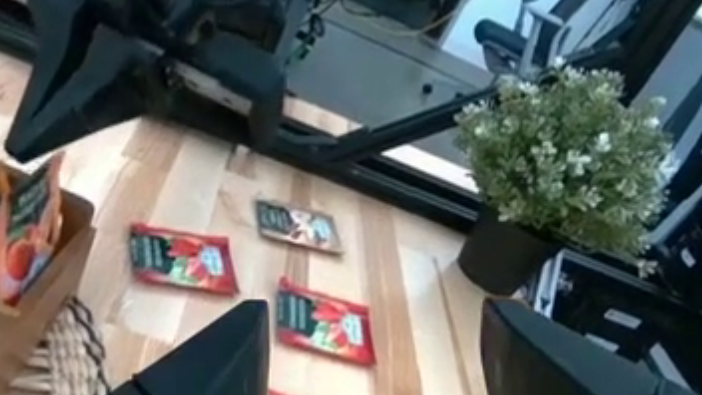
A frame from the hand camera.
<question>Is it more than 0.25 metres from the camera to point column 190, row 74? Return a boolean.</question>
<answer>True</answer>
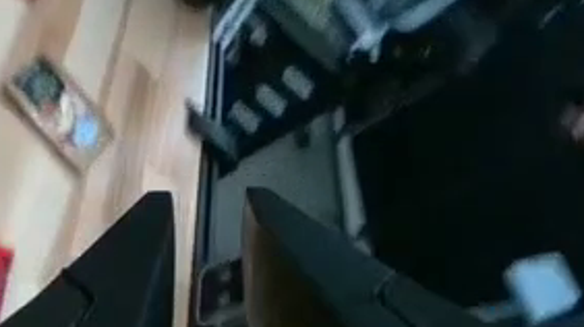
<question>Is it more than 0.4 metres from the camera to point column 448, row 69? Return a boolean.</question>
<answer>True</answer>
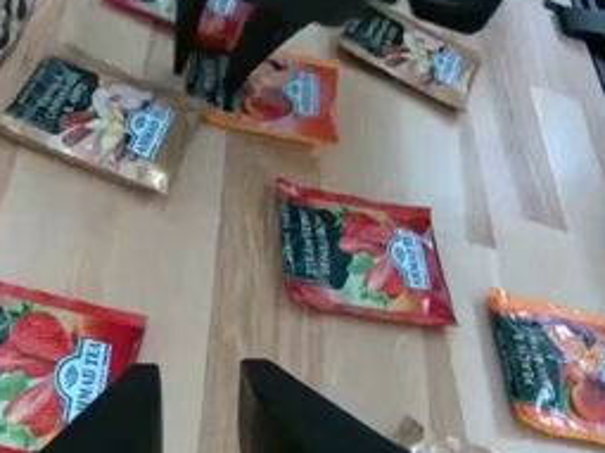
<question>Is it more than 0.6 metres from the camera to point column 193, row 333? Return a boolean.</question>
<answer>False</answer>
